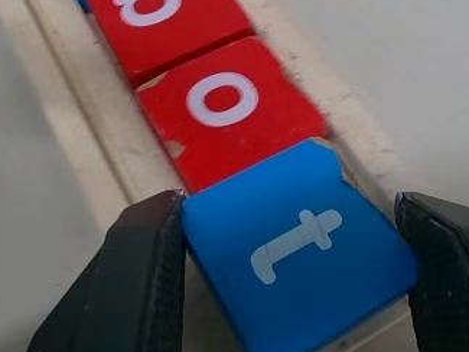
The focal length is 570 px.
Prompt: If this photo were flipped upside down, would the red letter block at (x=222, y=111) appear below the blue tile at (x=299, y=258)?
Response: yes

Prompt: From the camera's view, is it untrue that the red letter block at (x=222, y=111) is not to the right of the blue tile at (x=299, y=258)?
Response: no

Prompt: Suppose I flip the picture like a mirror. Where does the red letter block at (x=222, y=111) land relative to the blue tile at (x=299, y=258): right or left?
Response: right

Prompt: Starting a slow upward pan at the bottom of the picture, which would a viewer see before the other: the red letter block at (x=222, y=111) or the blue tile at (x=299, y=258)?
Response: the blue tile

